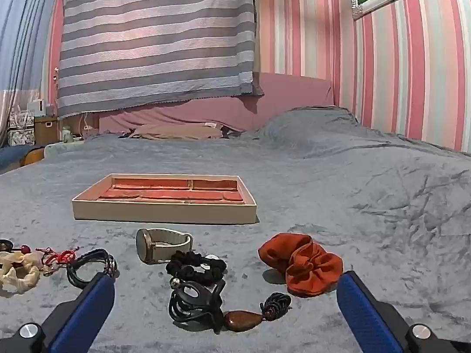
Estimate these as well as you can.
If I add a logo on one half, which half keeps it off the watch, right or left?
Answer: right
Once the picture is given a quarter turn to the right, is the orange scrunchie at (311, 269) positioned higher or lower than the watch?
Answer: lower
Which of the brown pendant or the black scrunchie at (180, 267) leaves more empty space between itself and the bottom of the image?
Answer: the black scrunchie
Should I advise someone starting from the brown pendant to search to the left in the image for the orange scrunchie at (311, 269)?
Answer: no
